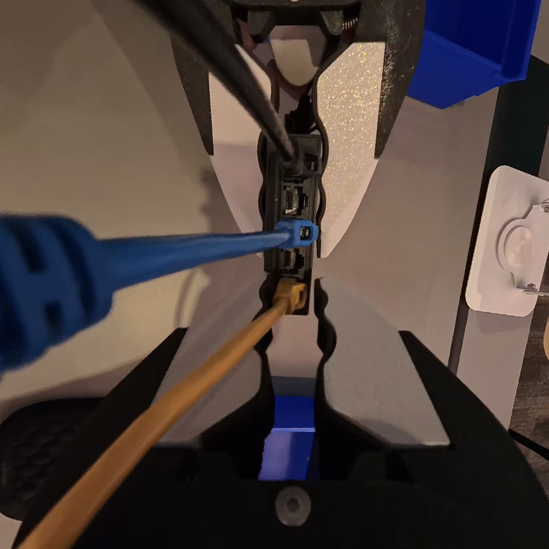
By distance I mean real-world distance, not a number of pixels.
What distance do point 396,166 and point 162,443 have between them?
42.6cm

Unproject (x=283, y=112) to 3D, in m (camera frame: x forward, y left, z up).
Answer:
(0.352, -0.013, 0.180)

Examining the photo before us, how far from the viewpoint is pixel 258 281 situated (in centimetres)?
11.8

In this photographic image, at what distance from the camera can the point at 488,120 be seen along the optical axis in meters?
0.432

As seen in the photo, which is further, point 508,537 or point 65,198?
point 65,198

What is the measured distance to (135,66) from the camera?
317mm

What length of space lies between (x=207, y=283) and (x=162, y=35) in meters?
0.247

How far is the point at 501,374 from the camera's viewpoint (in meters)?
0.477

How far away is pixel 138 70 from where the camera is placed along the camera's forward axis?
1.043 feet

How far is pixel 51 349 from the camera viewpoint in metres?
0.307

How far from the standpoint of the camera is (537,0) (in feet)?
1.024

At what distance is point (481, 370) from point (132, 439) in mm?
579

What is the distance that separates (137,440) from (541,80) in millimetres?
677

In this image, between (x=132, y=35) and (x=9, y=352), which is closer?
(x=9, y=352)

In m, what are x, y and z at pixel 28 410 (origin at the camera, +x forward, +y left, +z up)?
(0.295, 0.241, -0.137)

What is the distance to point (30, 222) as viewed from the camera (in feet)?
0.143

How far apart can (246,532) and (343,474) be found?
335 millimetres

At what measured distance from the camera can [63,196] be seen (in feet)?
1.003

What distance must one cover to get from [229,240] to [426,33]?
0.329 meters

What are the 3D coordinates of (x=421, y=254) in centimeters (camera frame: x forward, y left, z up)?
(41.7, -21.7, 2.5)
